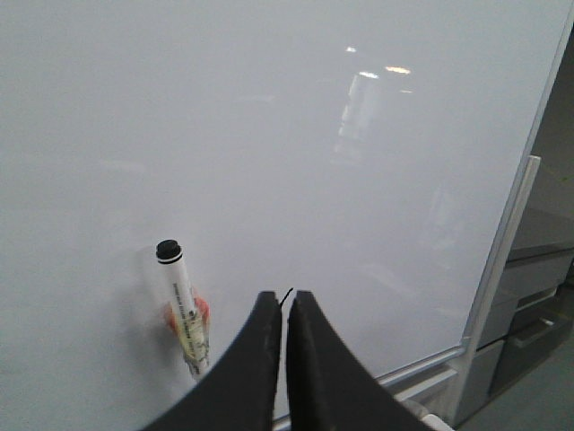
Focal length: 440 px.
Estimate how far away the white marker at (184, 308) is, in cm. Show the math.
True size ≈ 1.4 cm
Opposite edges: (173, 312), (195, 306)
Size in pixels = sqrt((195 - 173)^2 + (312 - 306)^2) = 23 px
Distance from the camera = focal length * true size / size in pixels = 440 * 1.4 / 23 = 26.8 cm
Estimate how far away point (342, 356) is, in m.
0.082
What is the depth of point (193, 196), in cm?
29.4
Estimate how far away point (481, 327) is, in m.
0.695
